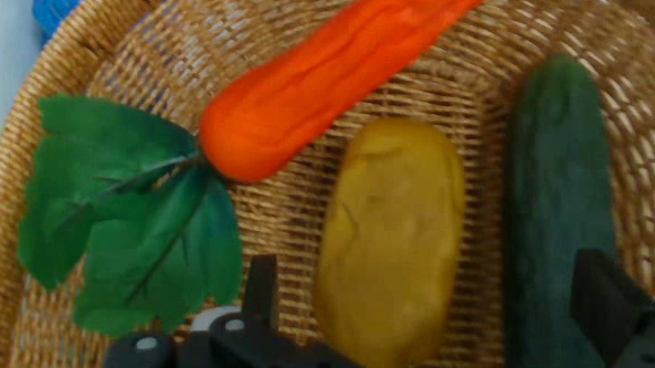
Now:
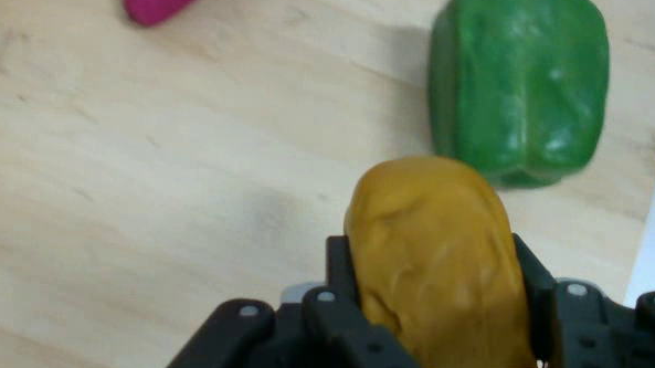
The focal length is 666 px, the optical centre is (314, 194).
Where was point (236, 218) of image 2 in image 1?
out of view
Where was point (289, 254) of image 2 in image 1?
out of view
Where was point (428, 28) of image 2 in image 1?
out of view
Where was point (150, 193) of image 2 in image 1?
out of view
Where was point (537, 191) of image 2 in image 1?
out of view
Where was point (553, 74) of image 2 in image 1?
out of view
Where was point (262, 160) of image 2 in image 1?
out of view
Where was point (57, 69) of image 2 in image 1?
out of view
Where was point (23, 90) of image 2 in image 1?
out of view
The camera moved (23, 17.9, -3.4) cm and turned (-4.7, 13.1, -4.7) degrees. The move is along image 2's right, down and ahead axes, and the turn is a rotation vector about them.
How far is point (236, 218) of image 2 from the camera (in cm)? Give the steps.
Match in image 1: out of view, so can't triangulate
Estimated depth ≈ 29.6 cm
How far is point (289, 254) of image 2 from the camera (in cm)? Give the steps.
Match in image 1: out of view, so can't triangulate
Estimated depth ≈ 29.5 cm
